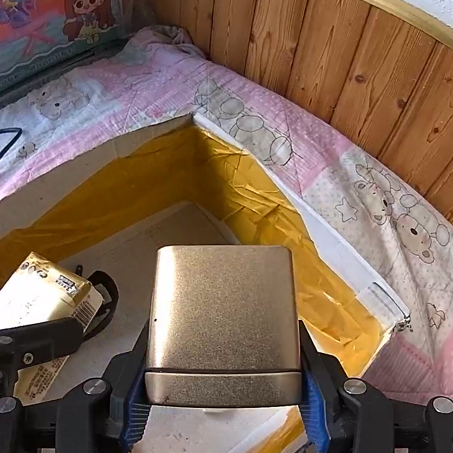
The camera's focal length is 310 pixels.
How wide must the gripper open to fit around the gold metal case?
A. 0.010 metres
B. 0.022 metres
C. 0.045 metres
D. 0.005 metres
C
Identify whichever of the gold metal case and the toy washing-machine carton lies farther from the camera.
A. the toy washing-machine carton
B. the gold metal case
A
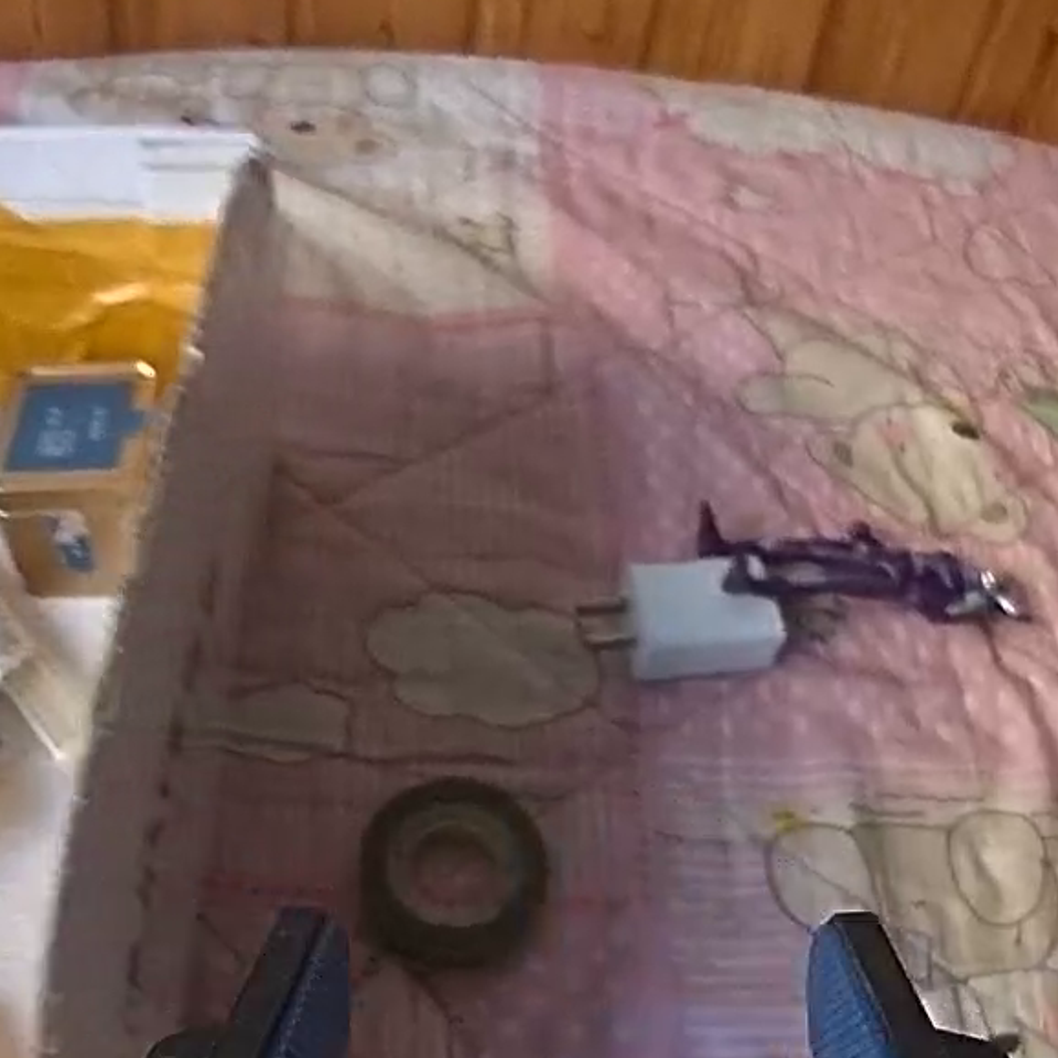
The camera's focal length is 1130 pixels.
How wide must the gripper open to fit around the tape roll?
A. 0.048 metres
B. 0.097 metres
A
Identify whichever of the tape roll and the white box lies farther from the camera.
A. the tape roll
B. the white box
A
